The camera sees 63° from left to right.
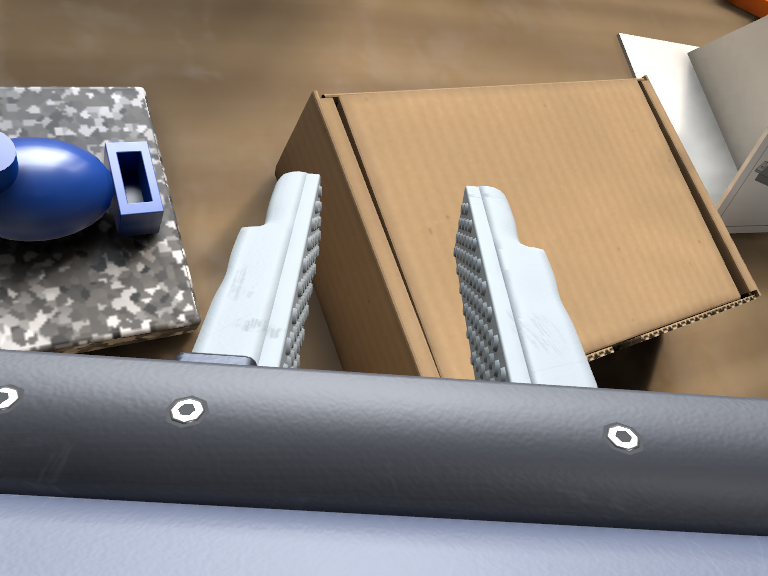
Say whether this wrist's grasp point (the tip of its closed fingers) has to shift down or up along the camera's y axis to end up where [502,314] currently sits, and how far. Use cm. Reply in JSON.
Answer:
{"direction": "down", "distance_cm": 2.4}

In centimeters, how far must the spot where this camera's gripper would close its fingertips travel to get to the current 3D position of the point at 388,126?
14.8

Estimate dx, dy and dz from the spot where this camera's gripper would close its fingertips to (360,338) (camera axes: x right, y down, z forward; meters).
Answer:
(-0.013, 0.043, 0.133)

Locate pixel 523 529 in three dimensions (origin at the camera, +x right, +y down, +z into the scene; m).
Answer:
(0.014, 0.024, 0.062)

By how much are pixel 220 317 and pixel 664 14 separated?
622 mm

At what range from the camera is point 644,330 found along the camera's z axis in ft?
1.069

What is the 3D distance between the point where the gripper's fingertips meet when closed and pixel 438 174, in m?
0.146

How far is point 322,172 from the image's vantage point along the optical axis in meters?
0.295

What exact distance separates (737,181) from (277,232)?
1.422 ft

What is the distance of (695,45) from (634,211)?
33.8cm

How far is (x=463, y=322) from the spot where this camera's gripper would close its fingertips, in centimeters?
12.6

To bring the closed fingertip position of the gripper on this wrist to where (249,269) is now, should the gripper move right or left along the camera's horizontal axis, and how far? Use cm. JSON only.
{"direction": "left", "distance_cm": 2.7}

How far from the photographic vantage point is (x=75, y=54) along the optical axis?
0.326m

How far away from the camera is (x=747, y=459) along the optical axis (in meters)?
0.072

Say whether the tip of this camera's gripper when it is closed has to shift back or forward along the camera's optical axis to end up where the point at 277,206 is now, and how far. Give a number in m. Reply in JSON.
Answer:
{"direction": "back", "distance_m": 0.023}

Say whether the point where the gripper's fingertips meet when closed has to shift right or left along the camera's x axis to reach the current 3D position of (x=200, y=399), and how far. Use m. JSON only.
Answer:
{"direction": "left", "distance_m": 0.023}

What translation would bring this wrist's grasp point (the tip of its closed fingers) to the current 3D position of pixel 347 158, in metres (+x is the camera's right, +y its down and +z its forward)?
(-0.018, -0.039, 0.118)

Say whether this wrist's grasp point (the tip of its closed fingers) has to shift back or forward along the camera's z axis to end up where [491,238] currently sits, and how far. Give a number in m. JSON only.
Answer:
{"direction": "back", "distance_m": 0.027}

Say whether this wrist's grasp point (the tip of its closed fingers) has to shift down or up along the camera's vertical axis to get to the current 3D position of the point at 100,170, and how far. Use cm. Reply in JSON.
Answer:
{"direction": "up", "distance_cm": 3.0}

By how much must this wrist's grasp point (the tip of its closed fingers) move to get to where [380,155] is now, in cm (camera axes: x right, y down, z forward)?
(-0.3, -4.2, 12.8)
